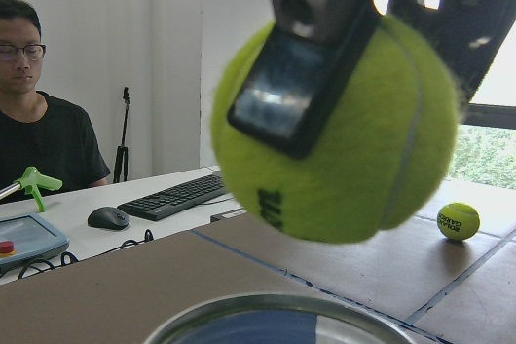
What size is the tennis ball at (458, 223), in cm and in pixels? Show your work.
True size: about 6.4 cm
Opposite edges: (458, 203), (458, 240)
Apparent size = 240 - 203 = 37 px
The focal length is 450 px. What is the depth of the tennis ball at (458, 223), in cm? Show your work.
Depth = focal length * true size / apparent size = 450 * 6.4 / 37 = 77.8 cm
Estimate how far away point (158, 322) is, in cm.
51.5
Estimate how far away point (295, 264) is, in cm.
67.6
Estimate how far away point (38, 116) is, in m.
1.285
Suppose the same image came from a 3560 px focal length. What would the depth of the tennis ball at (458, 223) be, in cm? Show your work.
Depth = focal length * true size / apparent size = 3560 * 6.4 / 37 = 615.8 cm
